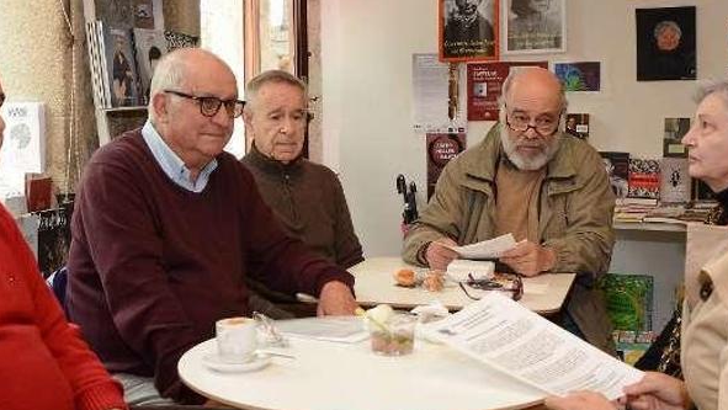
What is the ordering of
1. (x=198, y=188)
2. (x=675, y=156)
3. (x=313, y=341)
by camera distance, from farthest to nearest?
(x=675, y=156) > (x=198, y=188) > (x=313, y=341)

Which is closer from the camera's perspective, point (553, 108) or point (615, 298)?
point (553, 108)

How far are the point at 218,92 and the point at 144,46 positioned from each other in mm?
849

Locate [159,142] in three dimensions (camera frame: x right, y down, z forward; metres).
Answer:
(-0.54, -0.17, 2.41)

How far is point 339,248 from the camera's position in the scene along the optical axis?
3.53 metres

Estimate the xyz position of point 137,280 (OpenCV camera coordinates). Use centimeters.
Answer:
(-54, 18, 218)

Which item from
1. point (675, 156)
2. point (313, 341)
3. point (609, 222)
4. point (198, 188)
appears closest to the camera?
point (313, 341)

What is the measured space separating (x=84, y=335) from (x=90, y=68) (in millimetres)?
996

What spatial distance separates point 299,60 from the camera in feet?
16.8

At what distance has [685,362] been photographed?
4.39ft

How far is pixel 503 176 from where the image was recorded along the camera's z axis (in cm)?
340

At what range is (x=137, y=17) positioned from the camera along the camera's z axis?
3233 millimetres

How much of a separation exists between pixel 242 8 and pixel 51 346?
10.0 feet

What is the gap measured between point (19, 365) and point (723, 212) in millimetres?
1691

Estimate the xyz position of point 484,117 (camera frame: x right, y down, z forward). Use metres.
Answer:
(0.64, -0.46, 4.86)

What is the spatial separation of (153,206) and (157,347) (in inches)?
15.2

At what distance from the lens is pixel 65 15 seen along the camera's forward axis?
2844mm

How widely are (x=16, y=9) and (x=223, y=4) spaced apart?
1.88 metres

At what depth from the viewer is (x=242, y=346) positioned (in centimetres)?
177

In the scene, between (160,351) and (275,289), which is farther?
(275,289)

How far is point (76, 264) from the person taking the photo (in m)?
2.36

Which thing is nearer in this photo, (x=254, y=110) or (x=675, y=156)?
(x=254, y=110)

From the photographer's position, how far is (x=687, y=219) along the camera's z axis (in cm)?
410
